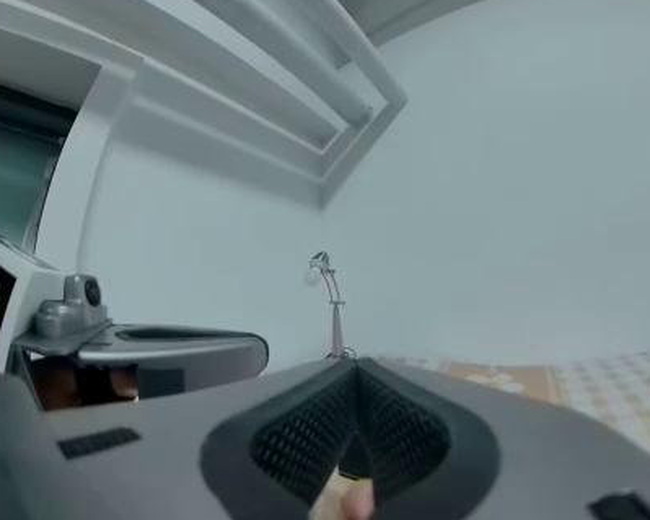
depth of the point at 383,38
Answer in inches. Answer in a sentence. Looking through the camera, the point at 383,38 is about 43.4 in away.
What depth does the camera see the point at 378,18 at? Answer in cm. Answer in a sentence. From the viewpoint of this photo, the point at 378,18 is 126.1 cm away.
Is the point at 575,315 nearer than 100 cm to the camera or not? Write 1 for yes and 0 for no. 1
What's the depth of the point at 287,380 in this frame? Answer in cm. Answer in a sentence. The point at 287,380 appears at a camera distance of 8.4 cm.
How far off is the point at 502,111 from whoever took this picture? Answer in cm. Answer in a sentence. Relative to the camera, the point at 502,111 sits at a depth of 67.9 cm.
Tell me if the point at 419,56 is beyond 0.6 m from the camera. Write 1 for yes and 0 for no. 1
